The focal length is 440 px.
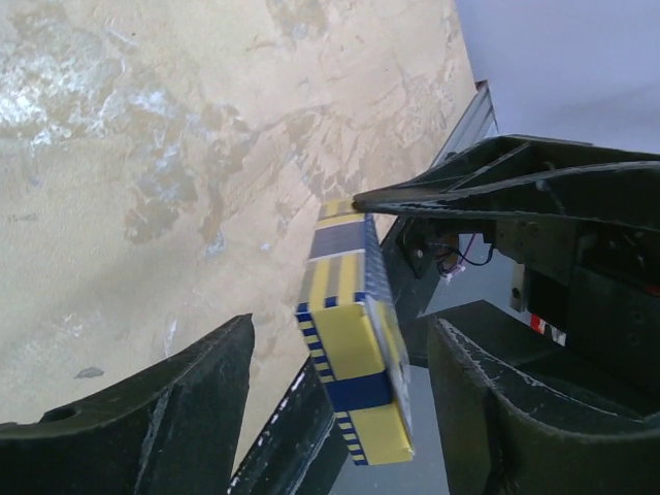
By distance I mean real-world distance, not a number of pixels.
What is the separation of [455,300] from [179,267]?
1.458 feet

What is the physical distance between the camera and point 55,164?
245 mm

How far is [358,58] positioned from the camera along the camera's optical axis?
0.457 meters

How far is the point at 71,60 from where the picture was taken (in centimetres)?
25.1

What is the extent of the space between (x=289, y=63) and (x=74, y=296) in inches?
9.72

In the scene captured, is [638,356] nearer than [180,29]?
Yes

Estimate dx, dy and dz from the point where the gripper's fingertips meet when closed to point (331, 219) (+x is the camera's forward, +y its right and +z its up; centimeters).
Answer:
(3.4, -0.3, 3.7)

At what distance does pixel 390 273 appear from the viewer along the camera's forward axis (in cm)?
49.7

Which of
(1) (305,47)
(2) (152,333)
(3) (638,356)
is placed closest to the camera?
(3) (638,356)

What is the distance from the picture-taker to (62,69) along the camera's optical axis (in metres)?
0.247

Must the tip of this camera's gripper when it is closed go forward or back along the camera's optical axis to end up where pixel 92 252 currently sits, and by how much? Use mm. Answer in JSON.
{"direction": "forward", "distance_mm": 112}

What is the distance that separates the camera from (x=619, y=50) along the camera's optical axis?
1.947 ft

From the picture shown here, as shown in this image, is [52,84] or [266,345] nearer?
[52,84]

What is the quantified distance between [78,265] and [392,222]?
0.333 metres

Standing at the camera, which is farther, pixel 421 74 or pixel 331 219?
pixel 421 74

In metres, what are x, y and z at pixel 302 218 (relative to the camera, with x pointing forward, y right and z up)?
(0.394, -0.023, 0.026)

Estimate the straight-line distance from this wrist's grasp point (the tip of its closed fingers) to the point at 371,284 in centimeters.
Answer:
1.8

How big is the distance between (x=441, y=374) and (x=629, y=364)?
10.3 centimetres

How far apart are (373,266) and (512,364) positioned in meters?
0.074

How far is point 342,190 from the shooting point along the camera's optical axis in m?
0.438

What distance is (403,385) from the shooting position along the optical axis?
6.18 inches

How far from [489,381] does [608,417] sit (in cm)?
2.4

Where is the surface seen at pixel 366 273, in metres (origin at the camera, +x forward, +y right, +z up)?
(0.141, 0.012, -0.008)

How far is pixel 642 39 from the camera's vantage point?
571 mm

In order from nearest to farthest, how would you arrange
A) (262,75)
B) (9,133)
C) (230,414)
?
(230,414), (9,133), (262,75)

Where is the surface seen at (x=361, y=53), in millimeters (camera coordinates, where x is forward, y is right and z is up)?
(462, 33, 203)

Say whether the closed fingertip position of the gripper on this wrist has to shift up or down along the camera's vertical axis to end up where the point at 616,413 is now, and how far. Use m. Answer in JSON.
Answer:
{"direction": "down", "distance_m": 0.034}
